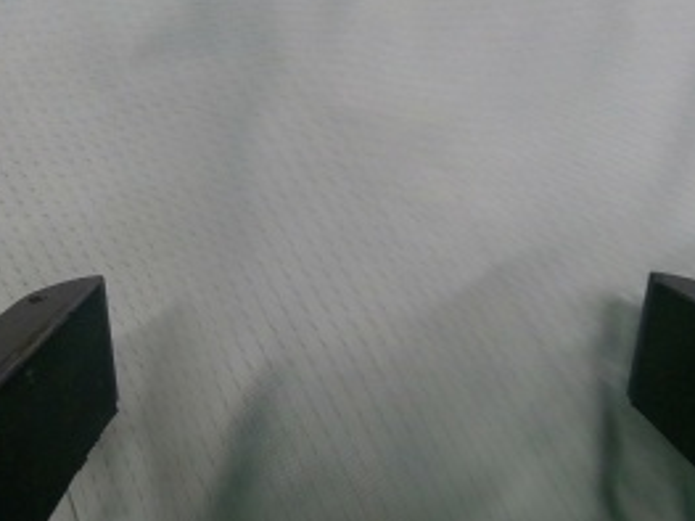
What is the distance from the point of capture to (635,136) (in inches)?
5.63

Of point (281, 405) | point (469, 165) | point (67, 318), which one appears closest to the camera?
point (67, 318)

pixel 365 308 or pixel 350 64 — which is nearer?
pixel 365 308

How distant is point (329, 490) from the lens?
0.315ft

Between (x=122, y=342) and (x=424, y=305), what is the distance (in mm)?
57

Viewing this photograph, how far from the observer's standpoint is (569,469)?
0.333ft

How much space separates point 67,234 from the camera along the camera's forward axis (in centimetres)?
10.9

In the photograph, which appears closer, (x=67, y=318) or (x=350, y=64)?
(x=67, y=318)

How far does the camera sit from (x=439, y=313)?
11.2 centimetres

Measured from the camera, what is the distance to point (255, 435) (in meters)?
0.096

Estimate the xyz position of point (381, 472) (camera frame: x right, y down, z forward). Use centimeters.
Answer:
(0.6, 3.6, 9.7)

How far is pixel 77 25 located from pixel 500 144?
0.357 feet

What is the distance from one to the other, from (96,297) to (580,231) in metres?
0.099

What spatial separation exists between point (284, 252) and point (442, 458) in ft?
0.158

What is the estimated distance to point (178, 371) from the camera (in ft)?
0.323

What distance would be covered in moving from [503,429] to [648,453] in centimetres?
2.5

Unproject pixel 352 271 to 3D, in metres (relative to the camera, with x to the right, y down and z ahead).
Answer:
(0.001, 0.002, 0.113)

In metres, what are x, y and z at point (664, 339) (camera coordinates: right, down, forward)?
(0.049, 0.012, 0.092)

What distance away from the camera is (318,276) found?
11.1 cm

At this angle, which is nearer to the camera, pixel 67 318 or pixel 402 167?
pixel 67 318

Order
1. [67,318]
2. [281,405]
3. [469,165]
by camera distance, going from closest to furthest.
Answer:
[67,318], [281,405], [469,165]

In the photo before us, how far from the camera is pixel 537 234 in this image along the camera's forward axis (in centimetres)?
12.6

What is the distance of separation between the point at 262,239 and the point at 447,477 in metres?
0.056
